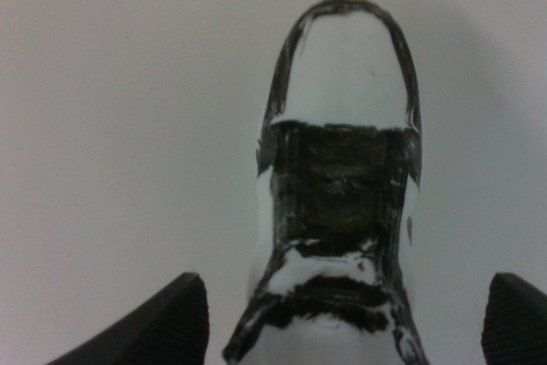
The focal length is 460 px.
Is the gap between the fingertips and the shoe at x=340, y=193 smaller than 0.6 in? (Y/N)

N.

